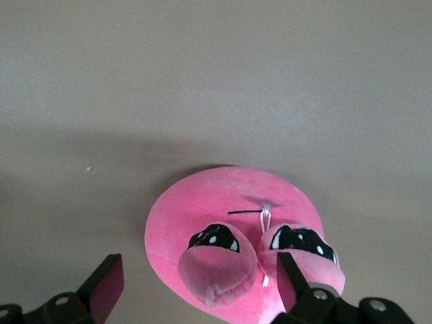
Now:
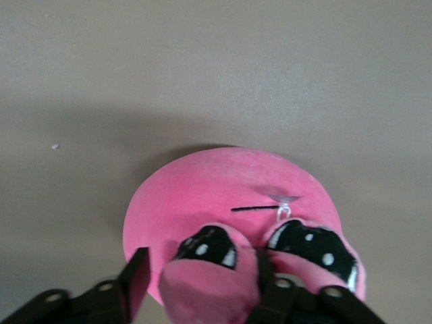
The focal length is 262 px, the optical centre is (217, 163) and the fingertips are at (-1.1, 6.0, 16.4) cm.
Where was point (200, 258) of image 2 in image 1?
[213, 244]
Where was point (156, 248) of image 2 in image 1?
[171, 243]
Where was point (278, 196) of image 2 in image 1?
[263, 203]
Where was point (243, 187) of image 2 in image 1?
[237, 196]
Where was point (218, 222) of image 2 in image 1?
[220, 221]
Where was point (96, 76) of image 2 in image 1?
[122, 112]
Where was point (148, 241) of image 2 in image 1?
[165, 238]
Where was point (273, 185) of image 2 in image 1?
[261, 194]
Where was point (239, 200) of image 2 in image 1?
[234, 205]
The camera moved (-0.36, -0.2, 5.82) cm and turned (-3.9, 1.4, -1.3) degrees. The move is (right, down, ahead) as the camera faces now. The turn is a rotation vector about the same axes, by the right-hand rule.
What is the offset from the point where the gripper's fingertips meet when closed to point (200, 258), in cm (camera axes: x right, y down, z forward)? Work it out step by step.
Match in image 1: (213, 244)
Lens distortion: small
Without the rotation = (213, 244) rotated by (3.9, -1.4, 1.3) degrees = (205, 225)
Disparity in y = 225 - 258 = -33 px
Pixels from centre = 225 - 163 = 62 px
Depth = (focal length * move down - pixels from centre * move ahead) / disparity = (262 * (-0.2) - 62 * 5.82) / (-33) = (-52.4 - 360.84) / (-33) = -413.24 / (-33) = 12.5 cm
Right of the camera = (x - centre x) * depth / focal length = (200 - 217) * 12.5 / 262 = -0.8 cm
Down from the camera = (y - centre y) * depth / focal length = (258 - 163) * 12.5 / 262 = 4.5 cm
Offset = (right, down, depth) - fingertips = (-0.8, 4.5, 12.5) - (-1.1, 6.0, 16.4) = (0.3, -1.5, -3.9) cm
Between the fingers? no
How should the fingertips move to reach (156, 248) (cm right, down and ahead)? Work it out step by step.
Match in image 1: (171, 243)
Lens distortion: small
Without the rotation = (171, 243) rotated by (3.9, -1.4, 1.3) degrees = (164, 223)
Disparity in y = 223 - 248 = -25 px
Pixels from centre = 223 - 163 = 60 px
Depth = (focal length * move down - pixels from centre * move ahead) / disparity = (262 * (-0.2) - 60 * 5.82) / (-25) = (-52.4 - 349.2) / (-25) = -401.6 / (-25) = 16.1 cm
Right of the camera = (x - centre x) * depth / focal length = (156 - 217) * 16.1 / 262 = -3.7 cm
Down from the camera = (y - centre y) * depth / focal length = (248 - 163) * 16.1 / 262 = 5.2 cm
Offset = (right, down, depth) - fingertips = (-3.7, 5.2, 16.1) - (-1.1, 6.0, 16.4) = (-2.6, -0.8, -0.3) cm
Between the fingers? maybe
